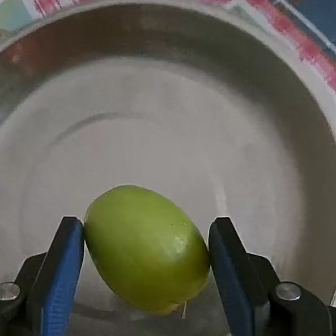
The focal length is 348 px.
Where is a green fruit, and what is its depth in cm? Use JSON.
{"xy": [148, 256], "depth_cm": 10.9}
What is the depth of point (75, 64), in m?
0.21
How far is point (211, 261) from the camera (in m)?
0.11
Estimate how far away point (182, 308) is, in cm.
15.2
